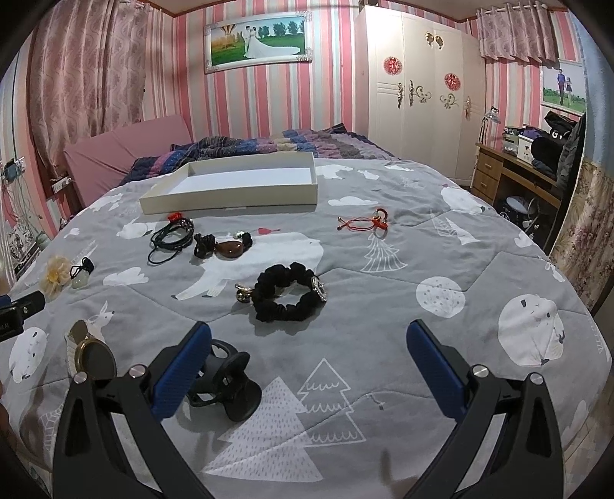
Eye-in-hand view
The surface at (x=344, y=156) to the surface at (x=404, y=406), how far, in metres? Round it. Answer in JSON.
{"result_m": 1.53}

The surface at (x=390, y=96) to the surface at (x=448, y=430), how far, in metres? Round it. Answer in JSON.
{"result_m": 2.68}

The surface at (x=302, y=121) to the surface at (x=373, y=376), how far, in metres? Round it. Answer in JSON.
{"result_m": 3.07}

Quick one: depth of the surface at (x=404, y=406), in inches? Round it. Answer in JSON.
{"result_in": 5}

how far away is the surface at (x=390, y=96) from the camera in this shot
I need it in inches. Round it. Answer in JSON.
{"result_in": 78}

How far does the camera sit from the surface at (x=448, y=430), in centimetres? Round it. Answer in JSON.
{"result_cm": 10}

